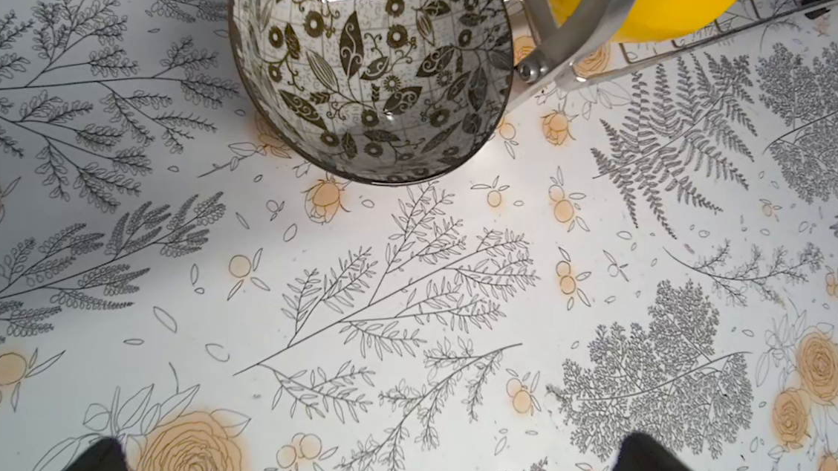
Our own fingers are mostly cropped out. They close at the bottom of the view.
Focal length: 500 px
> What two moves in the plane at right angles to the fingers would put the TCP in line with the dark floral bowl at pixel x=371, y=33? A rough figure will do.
2mm right and 34mm up
